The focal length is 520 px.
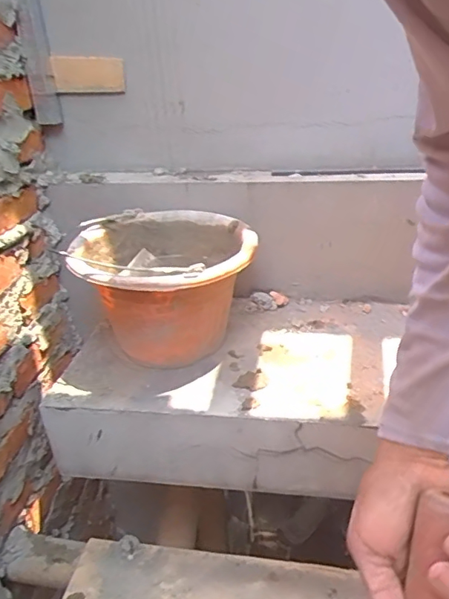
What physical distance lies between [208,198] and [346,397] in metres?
0.367

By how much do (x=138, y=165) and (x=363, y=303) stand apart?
422 mm

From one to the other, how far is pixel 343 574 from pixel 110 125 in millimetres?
753

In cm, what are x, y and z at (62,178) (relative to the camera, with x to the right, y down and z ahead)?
(-25.8, -19.3, 83.7)

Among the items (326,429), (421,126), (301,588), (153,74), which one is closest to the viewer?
(421,126)

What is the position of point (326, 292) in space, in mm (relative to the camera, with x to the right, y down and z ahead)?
(163, -11, 834)

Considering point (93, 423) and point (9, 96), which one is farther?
point (9, 96)

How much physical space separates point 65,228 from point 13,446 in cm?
32.4

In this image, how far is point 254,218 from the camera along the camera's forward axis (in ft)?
2.616

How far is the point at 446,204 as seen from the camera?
331 mm

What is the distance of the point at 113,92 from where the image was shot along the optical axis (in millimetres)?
787

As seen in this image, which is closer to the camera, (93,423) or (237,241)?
(93,423)

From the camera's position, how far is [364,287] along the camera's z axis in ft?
2.716

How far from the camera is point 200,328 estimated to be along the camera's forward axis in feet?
2.258

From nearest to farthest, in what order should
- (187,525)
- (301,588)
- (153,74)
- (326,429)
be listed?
(326,429)
(301,588)
(153,74)
(187,525)

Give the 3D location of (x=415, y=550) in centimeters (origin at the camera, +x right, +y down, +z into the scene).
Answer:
(11.7, 15.4, 31.9)

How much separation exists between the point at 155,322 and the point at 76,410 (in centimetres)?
14.5

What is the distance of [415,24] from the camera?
0.258 metres

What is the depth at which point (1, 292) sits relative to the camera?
71.6 centimetres

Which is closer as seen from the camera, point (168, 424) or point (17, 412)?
point (168, 424)

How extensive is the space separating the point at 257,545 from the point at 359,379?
2.111 m

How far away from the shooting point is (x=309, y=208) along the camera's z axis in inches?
30.68

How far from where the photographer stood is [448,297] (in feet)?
1.090
